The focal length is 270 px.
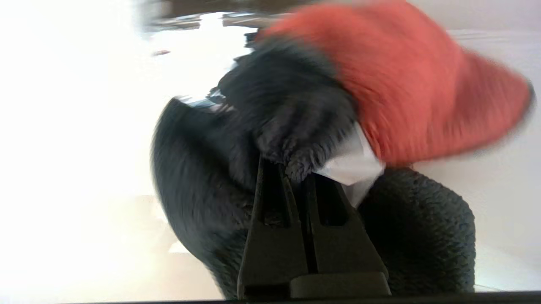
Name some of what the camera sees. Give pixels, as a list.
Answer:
- towel [296, 106]

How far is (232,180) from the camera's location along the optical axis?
0.414 feet

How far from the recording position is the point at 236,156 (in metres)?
0.124
